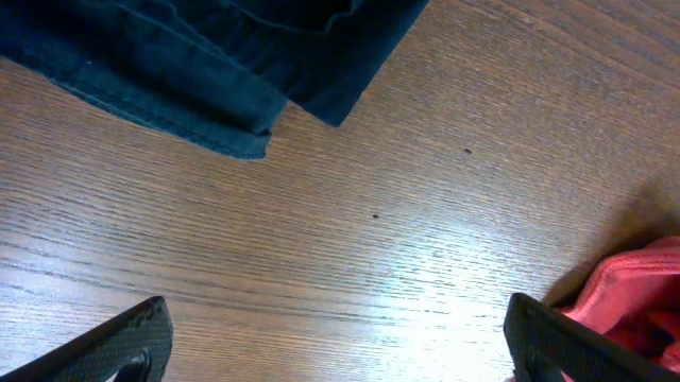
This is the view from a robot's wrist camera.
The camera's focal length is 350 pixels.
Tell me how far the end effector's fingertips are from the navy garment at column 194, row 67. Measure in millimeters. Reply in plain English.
The navy garment sits 82 millimetres from the gripper's fingertips.

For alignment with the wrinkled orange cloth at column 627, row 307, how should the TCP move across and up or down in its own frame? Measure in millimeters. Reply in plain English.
Aligning the claw with the wrinkled orange cloth at column 627, row 307 in the end effector's frame takes 175 millimetres right and 83 millimetres down.

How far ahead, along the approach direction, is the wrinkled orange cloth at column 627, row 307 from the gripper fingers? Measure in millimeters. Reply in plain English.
Projected onto the approach axis, the distance from the fingertips to the wrinkled orange cloth comes to 86 millimetres.

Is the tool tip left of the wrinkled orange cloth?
Yes.

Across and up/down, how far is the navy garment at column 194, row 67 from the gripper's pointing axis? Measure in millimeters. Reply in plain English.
To line the gripper up with the navy garment at column 194, row 67 in its own frame, it should move 42 millimetres left and 61 millimetres up.

